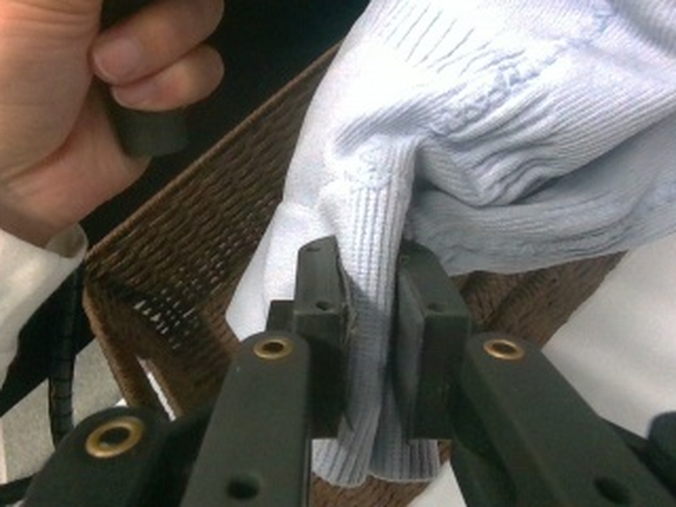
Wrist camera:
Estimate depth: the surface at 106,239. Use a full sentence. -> Along the camera's viewing axis, the surface at 106,239 is 35.0 cm out.
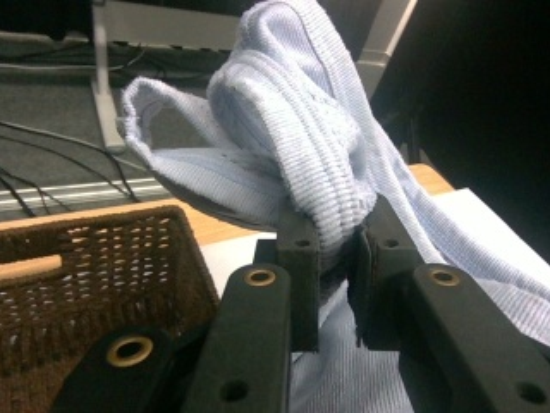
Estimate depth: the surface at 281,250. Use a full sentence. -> Along the camera's viewing axis, the surface at 281,250 is 8.0 cm out.
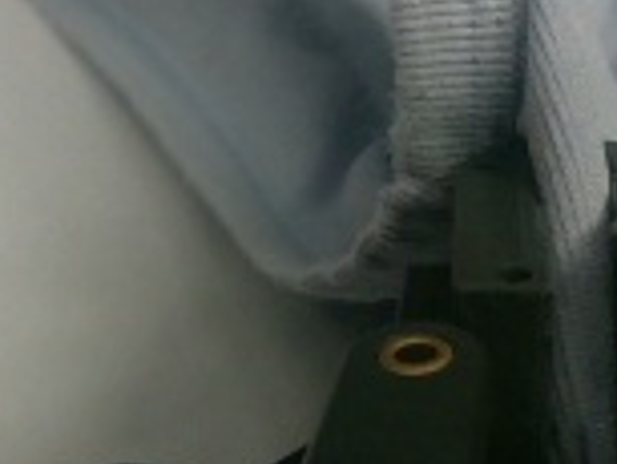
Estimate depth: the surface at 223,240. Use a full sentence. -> Along the camera's viewing axis, the surface at 223,240 is 20.4 cm out.
